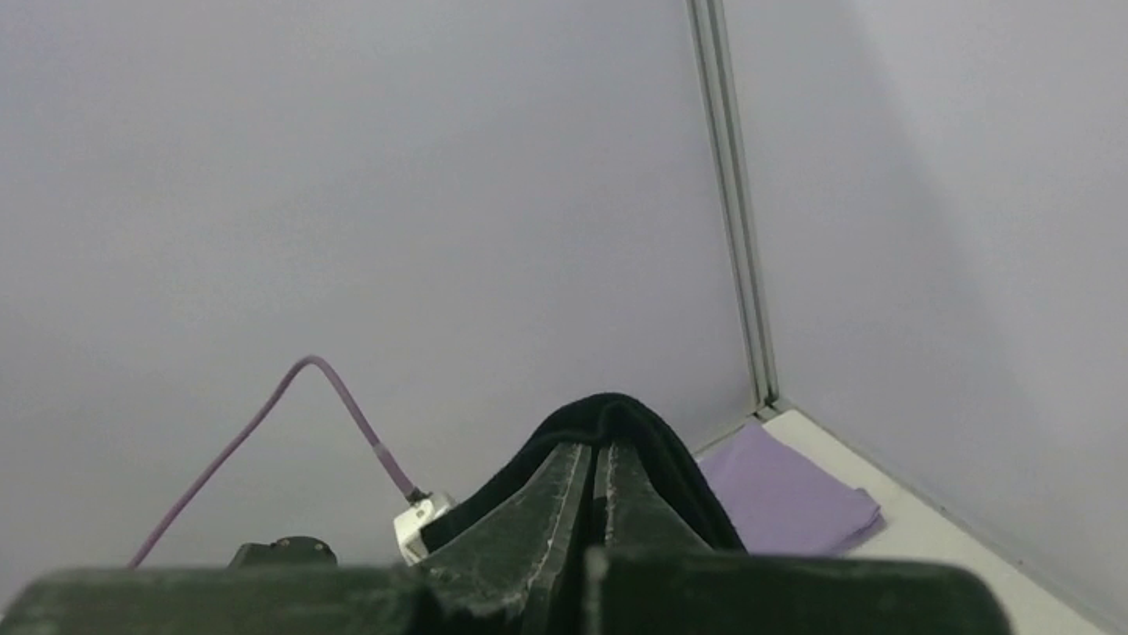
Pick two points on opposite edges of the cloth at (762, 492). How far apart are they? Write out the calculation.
True size: about 23.4 cm
Opposite edges: (705, 457), (850, 548)
Apparent size = sqrt((850 - 705)^2 + (548 - 457)^2) = 171 px
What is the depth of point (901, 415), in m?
0.809
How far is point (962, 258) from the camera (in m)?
0.631
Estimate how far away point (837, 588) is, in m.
0.034
